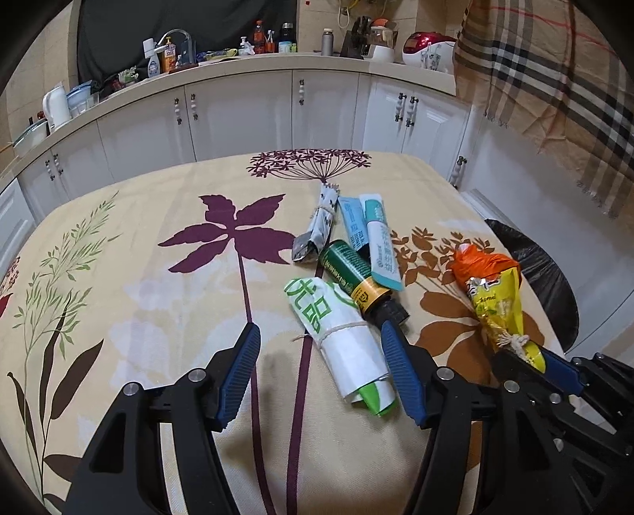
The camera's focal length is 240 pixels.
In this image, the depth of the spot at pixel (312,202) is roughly 24 centimeters.
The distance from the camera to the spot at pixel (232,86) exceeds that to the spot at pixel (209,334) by 57 centimeters.
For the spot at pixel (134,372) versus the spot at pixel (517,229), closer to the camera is the spot at pixel (134,372).
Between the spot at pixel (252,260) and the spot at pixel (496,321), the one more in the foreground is the spot at pixel (496,321).
